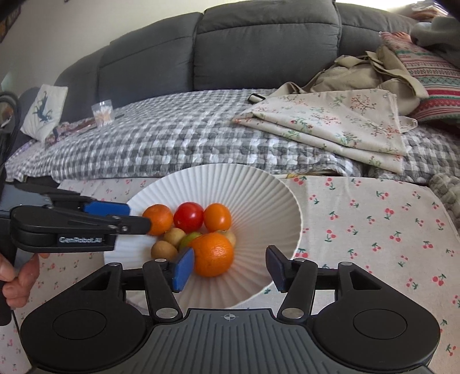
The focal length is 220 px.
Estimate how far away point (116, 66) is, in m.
0.822
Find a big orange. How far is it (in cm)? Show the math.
Position in the image: (214, 253)
Edges: (209, 233), (217, 276)
Size in pixels = sqrt((217 - 209)^2 + (276 - 233)^2) = 44 px
Real size: about 3.8 cm
Distance from the camera = focal length * real size / size in pixels = 220 * 3.8 / 44 = 19.0 cm
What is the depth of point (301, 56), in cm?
58.2
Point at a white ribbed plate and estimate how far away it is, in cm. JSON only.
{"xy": [259, 196], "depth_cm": 24.9}
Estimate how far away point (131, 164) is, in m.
0.380
